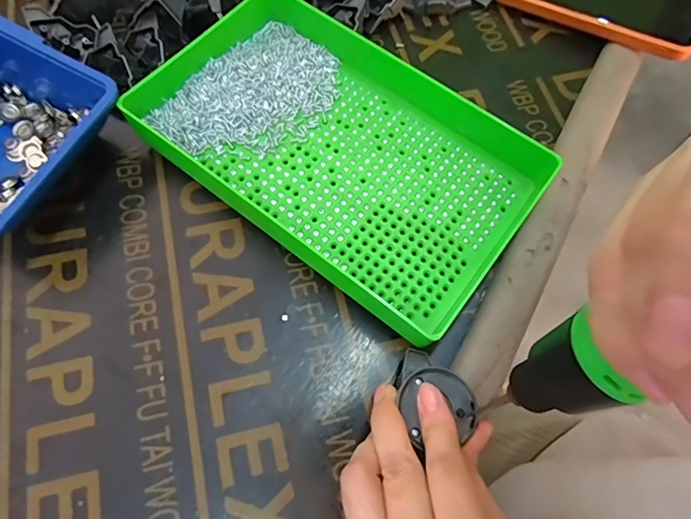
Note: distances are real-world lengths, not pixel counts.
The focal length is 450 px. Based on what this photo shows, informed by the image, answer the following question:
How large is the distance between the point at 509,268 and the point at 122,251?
24.6 centimetres

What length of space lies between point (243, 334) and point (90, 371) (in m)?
0.09

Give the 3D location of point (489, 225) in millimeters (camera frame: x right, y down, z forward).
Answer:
(93, -22, 294)

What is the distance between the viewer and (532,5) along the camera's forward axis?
0.37 metres

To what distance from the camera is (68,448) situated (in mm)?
241

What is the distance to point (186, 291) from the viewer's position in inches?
10.99

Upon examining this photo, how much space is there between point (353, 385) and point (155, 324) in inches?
4.90

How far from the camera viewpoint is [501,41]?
0.37 meters

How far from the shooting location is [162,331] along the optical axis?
269 millimetres

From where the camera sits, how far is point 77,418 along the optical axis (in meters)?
0.25

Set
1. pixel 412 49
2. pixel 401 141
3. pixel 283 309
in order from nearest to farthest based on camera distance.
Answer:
pixel 283 309, pixel 401 141, pixel 412 49

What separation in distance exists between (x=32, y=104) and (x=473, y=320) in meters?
0.33

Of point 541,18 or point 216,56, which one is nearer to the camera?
point 216,56

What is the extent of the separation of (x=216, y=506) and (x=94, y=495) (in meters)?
0.07

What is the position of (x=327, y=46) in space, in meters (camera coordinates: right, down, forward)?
(-0.013, -0.157, 0.336)

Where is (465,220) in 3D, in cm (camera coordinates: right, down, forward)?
(7.8, -2.5, 29.3)

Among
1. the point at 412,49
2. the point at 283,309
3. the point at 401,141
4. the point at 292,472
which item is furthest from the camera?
the point at 412,49

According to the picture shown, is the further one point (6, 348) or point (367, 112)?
point (367, 112)

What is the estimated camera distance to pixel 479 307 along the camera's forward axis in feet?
0.92

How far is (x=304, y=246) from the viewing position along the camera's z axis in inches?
11.18

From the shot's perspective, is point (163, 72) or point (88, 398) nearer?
point (88, 398)

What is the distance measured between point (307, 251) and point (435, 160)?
10.9 centimetres

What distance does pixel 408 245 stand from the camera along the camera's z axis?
0.930ft
